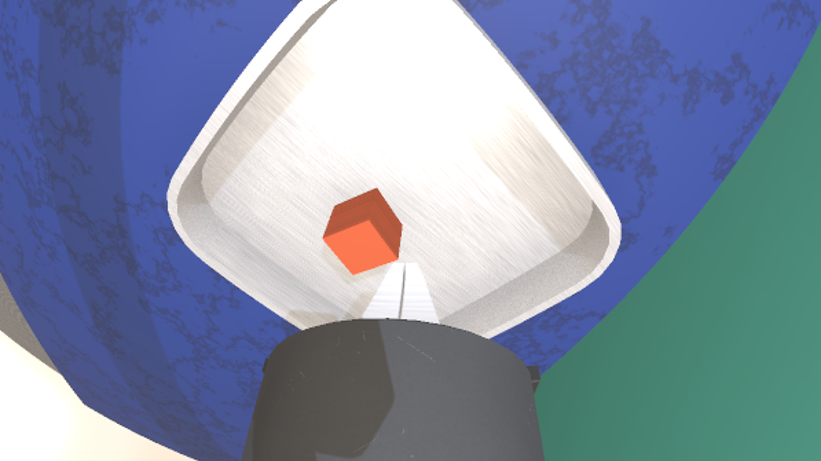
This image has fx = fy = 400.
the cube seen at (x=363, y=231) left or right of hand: Left
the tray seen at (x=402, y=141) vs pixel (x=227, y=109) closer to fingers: The tray seen at (x=402, y=141)
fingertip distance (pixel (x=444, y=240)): 0.082 meters
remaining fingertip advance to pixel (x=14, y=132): 0.079 meters
